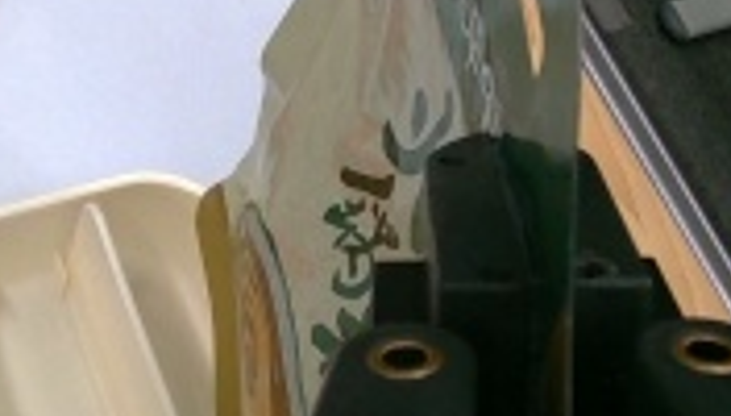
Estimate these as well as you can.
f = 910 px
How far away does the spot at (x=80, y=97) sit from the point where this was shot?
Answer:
306 mm
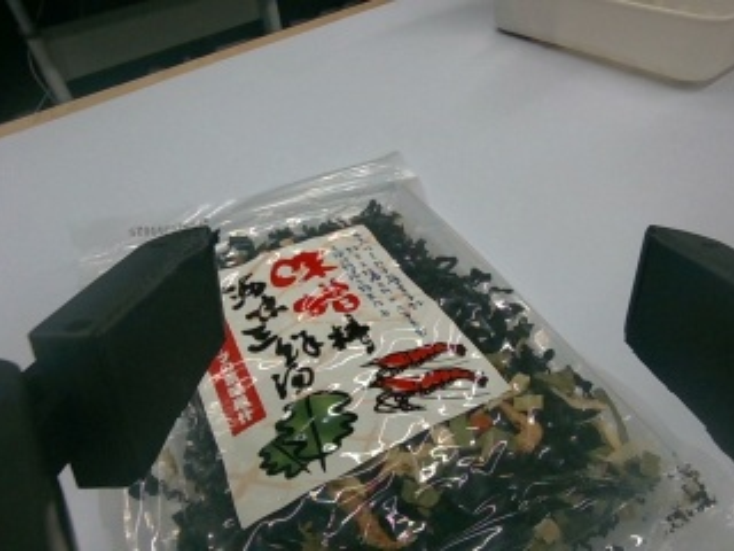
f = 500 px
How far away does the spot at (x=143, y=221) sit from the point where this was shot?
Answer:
304 mm
